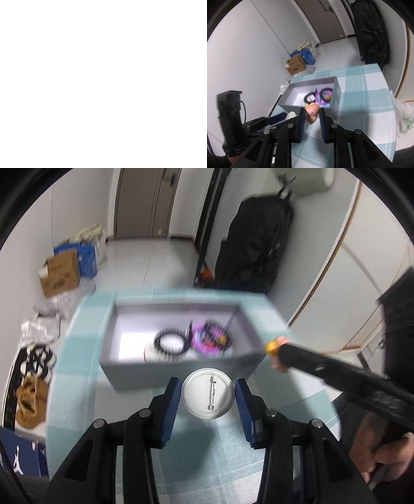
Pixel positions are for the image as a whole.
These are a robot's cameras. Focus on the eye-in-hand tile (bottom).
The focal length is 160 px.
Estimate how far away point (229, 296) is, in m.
0.367
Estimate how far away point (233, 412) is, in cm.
18.6
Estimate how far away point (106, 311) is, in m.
0.249
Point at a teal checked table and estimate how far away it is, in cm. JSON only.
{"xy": [207, 452], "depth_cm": 14.6}
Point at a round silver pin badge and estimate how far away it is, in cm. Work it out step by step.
Location: (208, 393)
Edges: (207, 419), (207, 367)
Span in the image = 419 - 367 = 52 px
Real span ≈ 4.0 cm
Depth = focal length * real span / span in the image = 160 * 4.0 / 52 = 12.3 cm
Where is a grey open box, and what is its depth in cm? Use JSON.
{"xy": [134, 369], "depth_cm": 14.4}
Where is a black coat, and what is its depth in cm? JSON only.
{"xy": [256, 246], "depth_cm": 41.3}
